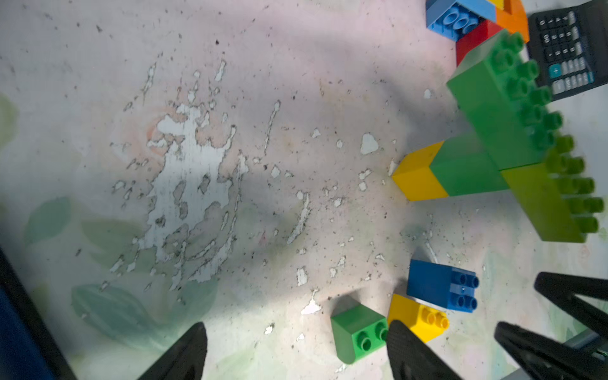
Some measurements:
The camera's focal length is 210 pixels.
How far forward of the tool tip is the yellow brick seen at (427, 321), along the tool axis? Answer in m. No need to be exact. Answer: 0.04 metres
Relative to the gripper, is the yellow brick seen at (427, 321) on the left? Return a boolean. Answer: false
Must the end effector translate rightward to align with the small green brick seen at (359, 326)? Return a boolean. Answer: true
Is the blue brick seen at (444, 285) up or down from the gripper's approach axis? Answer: down
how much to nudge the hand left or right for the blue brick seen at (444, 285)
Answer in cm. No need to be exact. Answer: right by 12 centimetres
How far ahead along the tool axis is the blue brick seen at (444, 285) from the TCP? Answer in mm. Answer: 62 millimetres
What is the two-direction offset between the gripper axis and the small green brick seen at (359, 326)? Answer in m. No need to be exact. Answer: right by 0.04 metres and down by 0.05 metres
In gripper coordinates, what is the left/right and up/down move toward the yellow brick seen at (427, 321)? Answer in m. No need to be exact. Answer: right by 0.10 metres and down by 0.06 metres
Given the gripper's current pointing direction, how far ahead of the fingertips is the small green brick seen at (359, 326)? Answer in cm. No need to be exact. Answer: 4 centimetres
